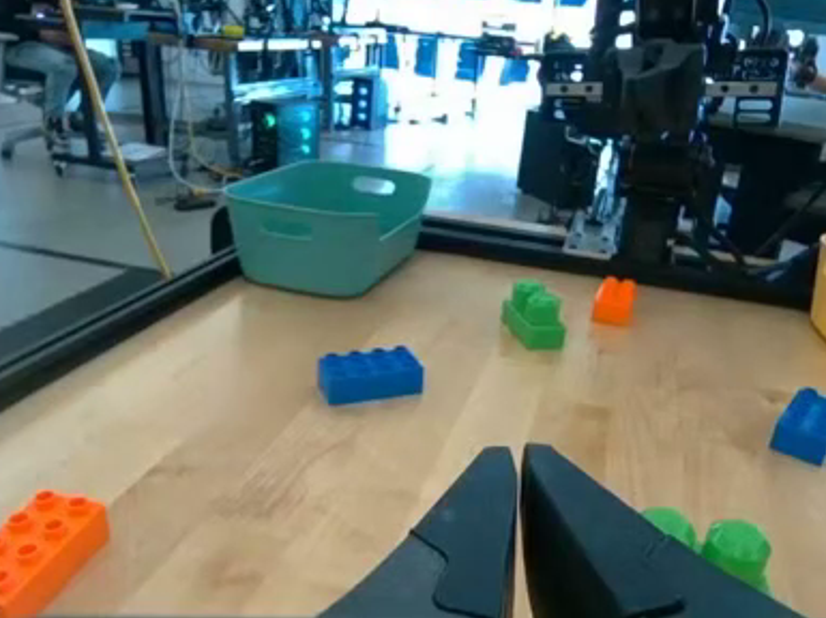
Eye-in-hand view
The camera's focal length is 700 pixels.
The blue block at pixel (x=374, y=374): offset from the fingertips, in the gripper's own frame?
Left 0.063m; down 0.102m; forward 0.323m
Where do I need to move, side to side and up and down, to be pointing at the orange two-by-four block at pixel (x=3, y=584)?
Left 0.180m; down 0.109m
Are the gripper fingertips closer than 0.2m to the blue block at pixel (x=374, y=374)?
No
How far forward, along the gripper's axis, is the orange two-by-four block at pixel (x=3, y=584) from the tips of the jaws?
0.118m
